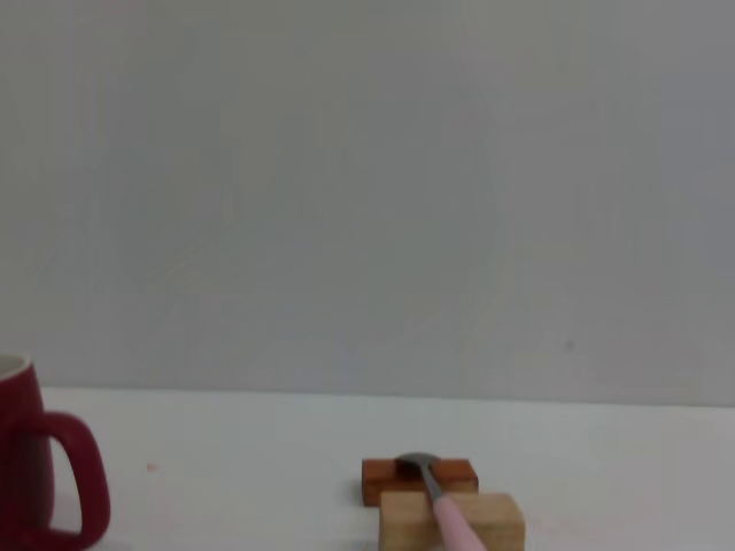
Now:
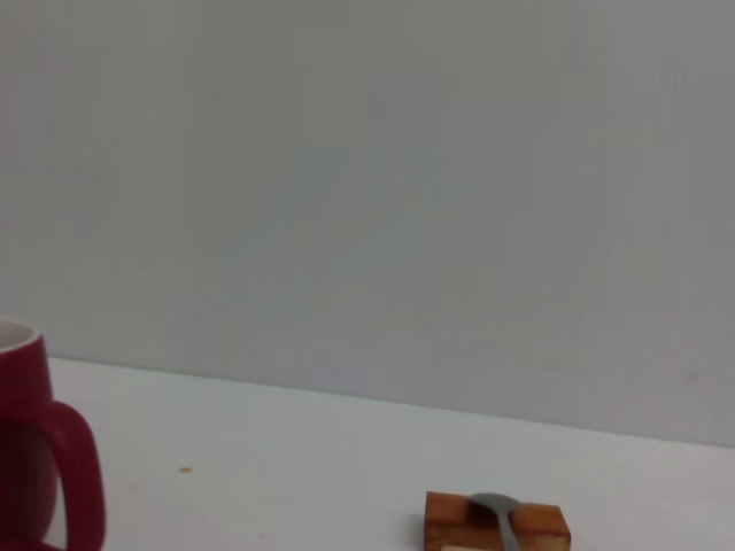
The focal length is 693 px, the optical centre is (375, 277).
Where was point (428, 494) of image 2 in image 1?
[363, 461]
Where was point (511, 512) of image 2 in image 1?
[431, 465]
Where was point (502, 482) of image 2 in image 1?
[421, 446]
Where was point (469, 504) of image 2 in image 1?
[397, 463]
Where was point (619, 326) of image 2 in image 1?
[508, 307]
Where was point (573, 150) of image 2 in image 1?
[459, 162]
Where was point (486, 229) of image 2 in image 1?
[391, 233]
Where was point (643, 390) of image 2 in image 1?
[531, 359]
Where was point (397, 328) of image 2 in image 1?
[321, 326]
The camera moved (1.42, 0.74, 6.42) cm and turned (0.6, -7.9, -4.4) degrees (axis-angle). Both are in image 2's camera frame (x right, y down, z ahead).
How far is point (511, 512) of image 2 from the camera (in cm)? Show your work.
Same point in image 1: (431, 465)
Lens distortion: small
Without the rotation = (431, 465) rotated by (-0.6, 7.9, 4.4) degrees = (514, 484)
Disparity in y = 484 - 512 = -28 px
Pixels from centre = 484 - 277 = 207 px
Depth = (focal length * move down - pixels from centre * move ahead) / disparity = (693 * 0.74 - 207 * 6.42) / (-28) = (512.82 - 1328.94) / (-28) = -816.12 / (-28) = 29.1 cm
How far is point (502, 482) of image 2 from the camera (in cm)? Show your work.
Same point in image 1: (421, 446)
Lens distortion: small
Without the rotation = (421, 446) rotated by (-0.6, 7.9, 4.4) degrees = (505, 464)
Disparity in y = 464 - 482 = -18 px
Pixels from centre = 464 - 277 = 187 px
Depth = (focal length * move down - pixels from centre * move ahead) / disparity = (693 * 0.74 - 187 * 6.42) / (-18) = (512.82 - 1200.54) / (-18) = -687.72 / (-18) = 38.2 cm
